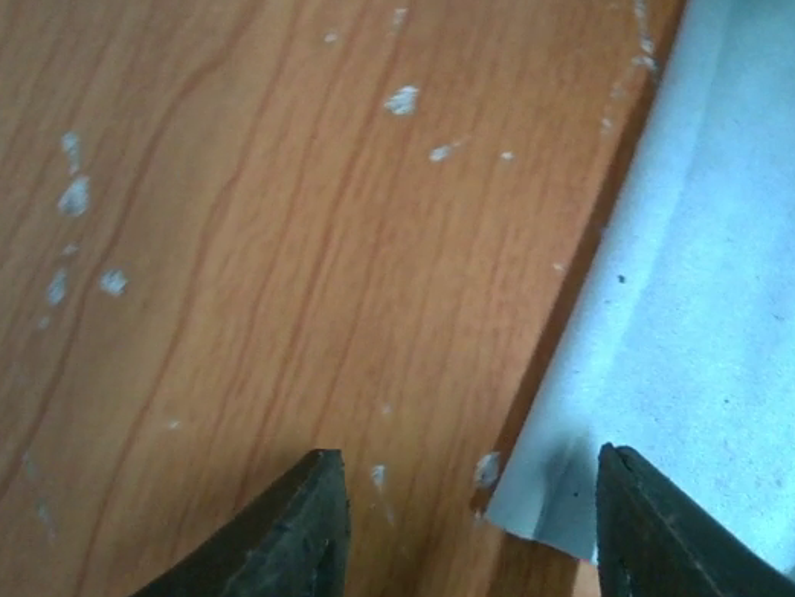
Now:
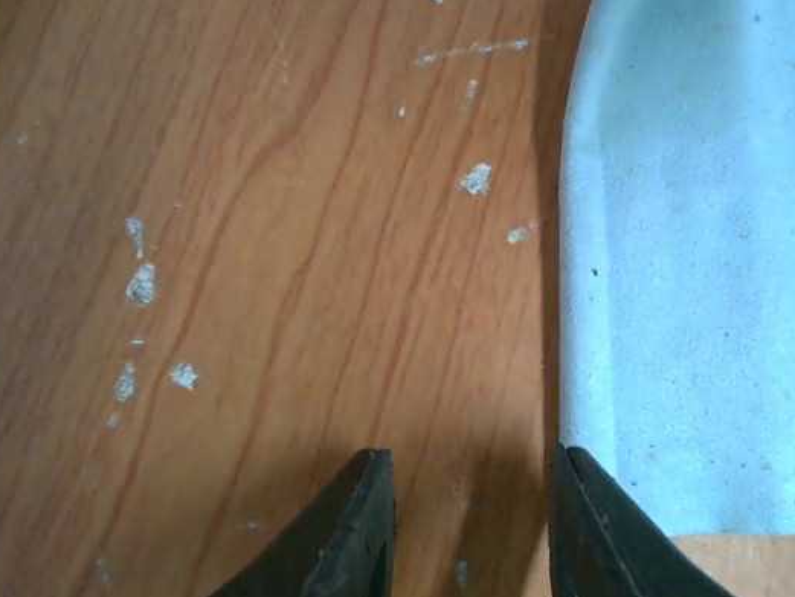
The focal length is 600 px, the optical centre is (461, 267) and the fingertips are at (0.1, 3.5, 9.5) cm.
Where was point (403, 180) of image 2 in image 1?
[330, 100]
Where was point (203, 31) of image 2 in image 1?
out of view
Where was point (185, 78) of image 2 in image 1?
[122, 7]
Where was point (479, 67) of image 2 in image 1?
out of view
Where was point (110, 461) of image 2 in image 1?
[39, 361]
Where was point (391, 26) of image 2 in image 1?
out of view
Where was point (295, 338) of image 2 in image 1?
[221, 246]
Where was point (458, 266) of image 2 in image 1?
[382, 181]
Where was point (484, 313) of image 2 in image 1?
[406, 226]
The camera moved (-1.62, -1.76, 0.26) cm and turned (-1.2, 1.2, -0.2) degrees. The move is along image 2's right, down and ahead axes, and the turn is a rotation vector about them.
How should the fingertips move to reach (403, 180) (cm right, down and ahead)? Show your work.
Same point in image 1: (330, 100)
Lens distortion: small
Without the rotation = (330, 100) rotated by (1.2, -1.2, 0.2) degrees = (317, 85)
Shift in y = 85 - 180 = -95 px
Pixels from centre = 85 - 267 = -182 px
Depth = (focal length * move down - pixels from centre * move ahead) / shift = (600 * (-1.76) - (-182) * 0.26) / (-95) = (-1056 - (-47.32)) / (-95) = -1008.68 / (-95) = 10.6 cm
Right of the camera = (x - centre x) * depth / focal length = (403 - 461) * 10.6 / 600 = -1.0 cm
Down from the camera = (y - centre y) * depth / focal length = (180 - 267) * 10.6 / 600 = -1.5 cm
From the fingertips = (right, down, depth) - fingertips = (-1.0, -1.5, 10.6) - (0.1, 3.5, 9.5) = (-1.1, -5.0, 1.1) cm
Between the fingers? no
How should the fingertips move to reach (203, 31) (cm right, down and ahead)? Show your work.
Same point in image 1: out of view, so can't triangulate
Depth ~ 10.6 cm
Right of the camera = (x - centre x) * depth / focal length = (203 - 461) * 10.6 / 600 = -4.6 cm
Down from the camera = (y - centre y) * depth / focal length = (31 - 267) * 10.6 / 600 = -4.2 cm
From the fingertips = (right, down, depth) - fingertips = (-4.6, -4.2, 10.6) - (0.1, 3.5, 9.5) = (-4.7, -7.7, 1.1) cm
Between the fingers? no
